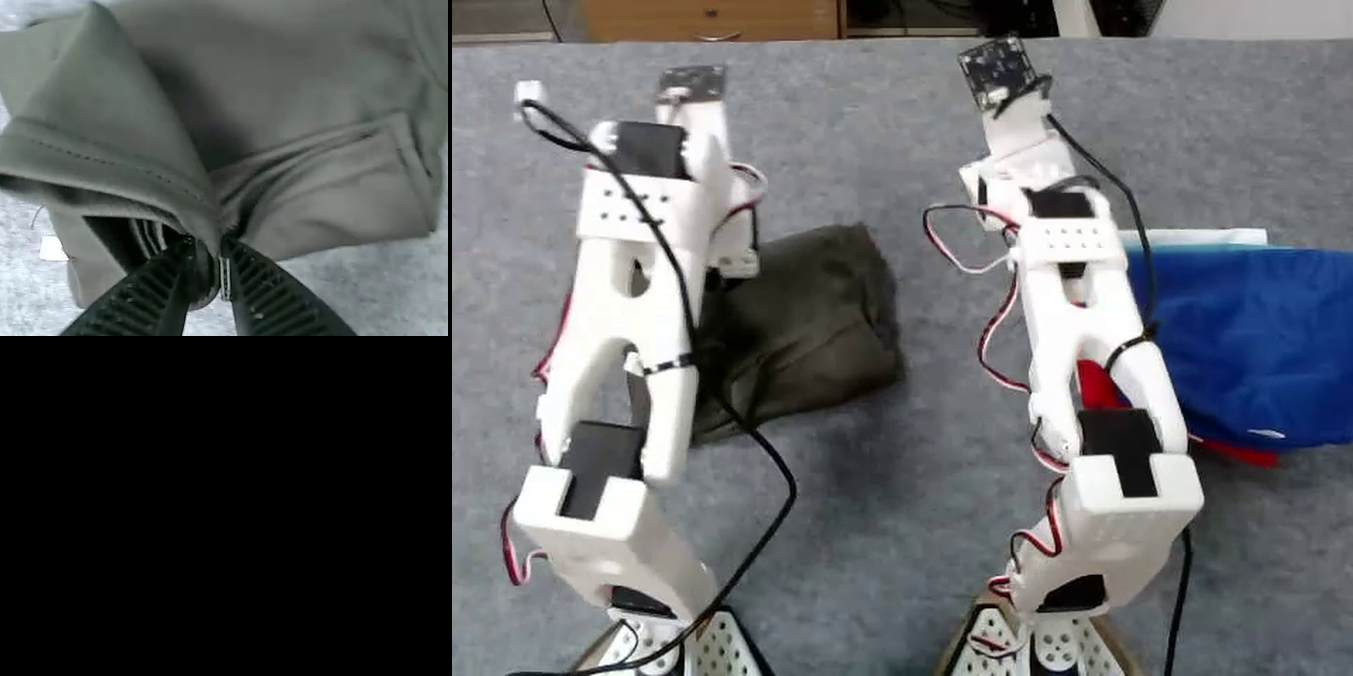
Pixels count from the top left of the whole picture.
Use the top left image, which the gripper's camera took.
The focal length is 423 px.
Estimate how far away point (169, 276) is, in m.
0.107
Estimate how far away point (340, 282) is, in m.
0.257
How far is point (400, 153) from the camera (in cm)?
21.2
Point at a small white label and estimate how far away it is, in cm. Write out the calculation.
Pixel: (51, 250)
Edge pixels: (53, 235), (53, 260)
Size in the image = 260 - 235 = 25 px
Real size: about 1.5 cm
Distance from the camera = focal length * real size / size in the image = 423 * 1.5 / 25 = 25.4 cm
